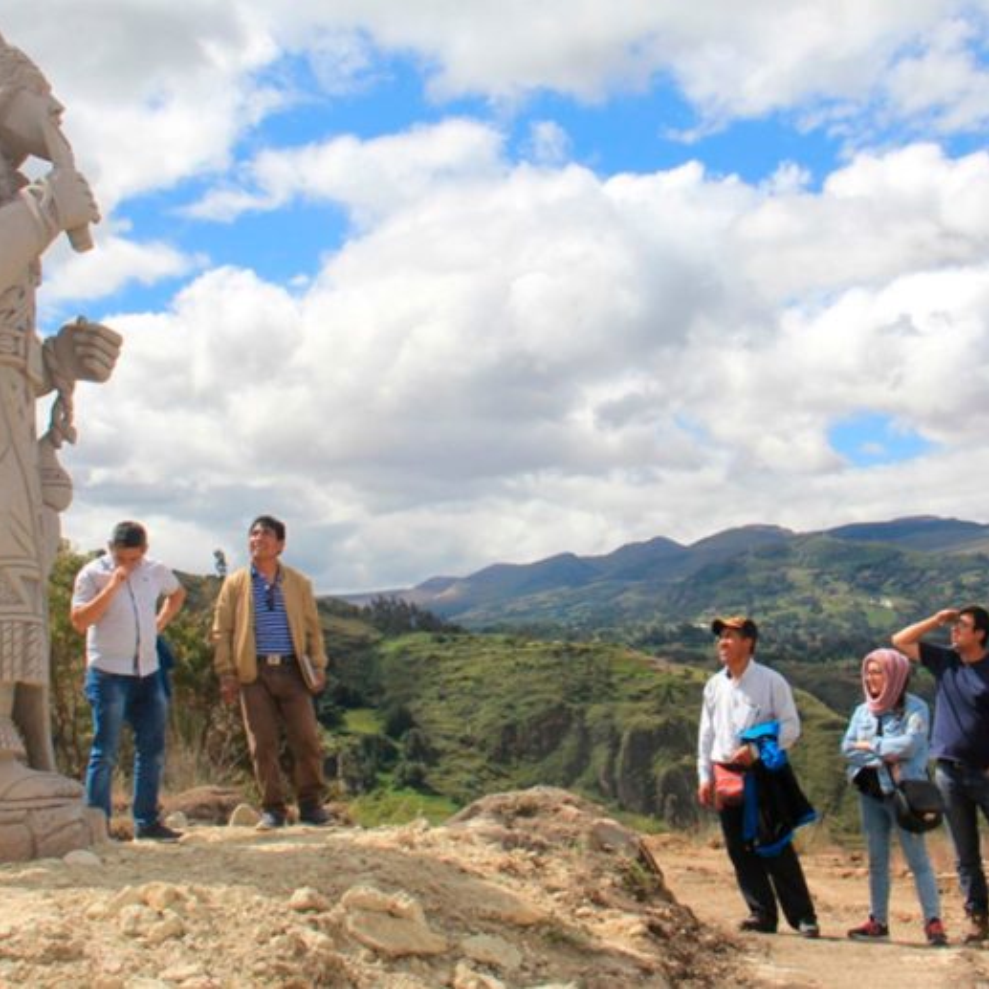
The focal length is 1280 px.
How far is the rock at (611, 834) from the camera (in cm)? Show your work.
Edge pixels: (588, 833), (639, 838)
Physical size ≈ 30.3 cm
Apparent size = √((639 − 588)² + (838 − 833)²) = 51 px
Depth = focal length × physical size / apparent size = 1280 × 30.3 / 51 = 760.5 cm
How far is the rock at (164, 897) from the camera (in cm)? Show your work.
Edge pixels: (141, 895), (186, 898)
Physical size ≈ 17.4 cm
Apparent size = √((186 − 141)² + (898 − 895)²) = 45 px
Depth = focal length × physical size / apparent size = 1280 × 17.4 / 45 = 494.9 cm
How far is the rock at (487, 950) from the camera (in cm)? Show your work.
Edge pixels: (460, 943), (523, 960)
Physical size ≈ 27.1 cm
Apparent size = √((523 − 460)² + (960 − 943)²) = 65 px
Depth = focal length × physical size / apparent size = 1280 × 27.1 / 65 = 533.7 cm
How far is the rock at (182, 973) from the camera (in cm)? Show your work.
Edge pixels: (159, 978), (206, 971)
Physical size ≈ 16.4 cm
Apparent size = √((206 − 159)² + (978 − 971)²) = 48 px
Depth = focal length × physical size / apparent size = 1280 × 16.4 / 48 = 437.3 cm
